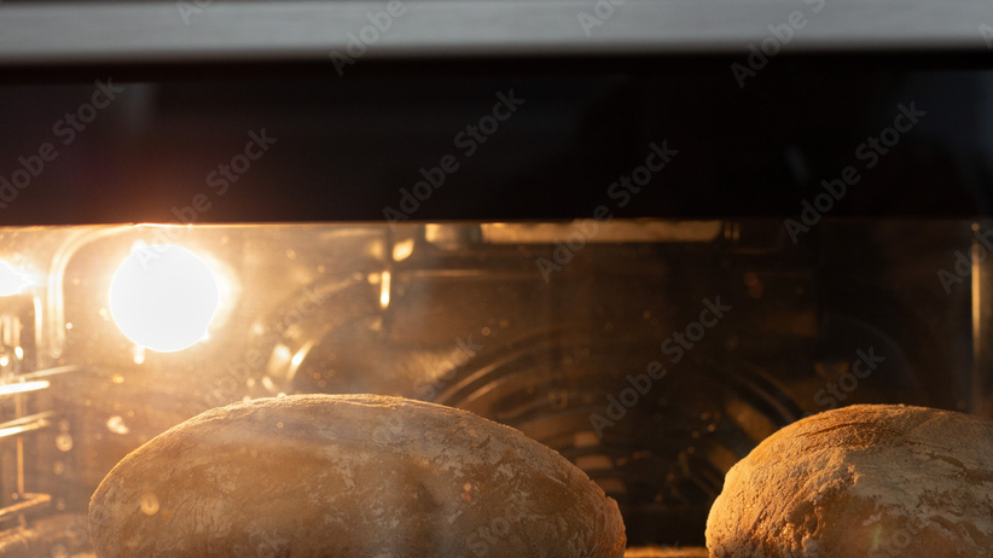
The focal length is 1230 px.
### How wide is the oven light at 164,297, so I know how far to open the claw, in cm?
about 5.2 cm

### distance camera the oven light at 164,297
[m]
about 0.603 m

